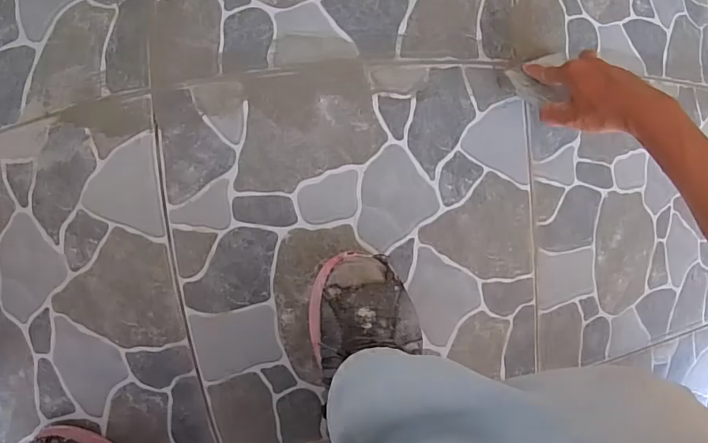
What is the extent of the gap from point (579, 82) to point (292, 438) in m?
0.479

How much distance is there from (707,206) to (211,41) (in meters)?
0.473

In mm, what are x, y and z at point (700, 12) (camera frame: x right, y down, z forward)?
(532, -372, 596)

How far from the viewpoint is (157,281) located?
1.529 feet

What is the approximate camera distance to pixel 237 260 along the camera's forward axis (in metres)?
0.484

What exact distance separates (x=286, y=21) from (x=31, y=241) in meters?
0.342

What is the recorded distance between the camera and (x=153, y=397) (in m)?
0.473

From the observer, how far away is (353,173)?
501mm

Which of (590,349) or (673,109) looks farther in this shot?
(590,349)

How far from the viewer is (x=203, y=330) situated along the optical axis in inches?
18.89

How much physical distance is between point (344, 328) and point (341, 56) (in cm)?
27.4

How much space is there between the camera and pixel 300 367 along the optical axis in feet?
1.653

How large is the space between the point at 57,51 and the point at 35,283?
0.236 m

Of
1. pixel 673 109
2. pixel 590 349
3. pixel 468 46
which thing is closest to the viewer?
pixel 673 109

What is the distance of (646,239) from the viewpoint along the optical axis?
59.8 centimetres

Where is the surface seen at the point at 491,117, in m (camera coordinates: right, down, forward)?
(0.150, -0.120, 0.530)

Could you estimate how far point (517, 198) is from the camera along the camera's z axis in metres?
0.543

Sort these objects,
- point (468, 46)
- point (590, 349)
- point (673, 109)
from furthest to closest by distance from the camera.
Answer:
point (590, 349) > point (468, 46) > point (673, 109)

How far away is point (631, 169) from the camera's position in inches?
22.92

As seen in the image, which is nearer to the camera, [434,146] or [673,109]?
[673,109]

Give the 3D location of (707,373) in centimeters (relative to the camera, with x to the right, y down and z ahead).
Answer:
(62.5, 25.6, 67.3)

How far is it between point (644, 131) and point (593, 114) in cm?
5.4
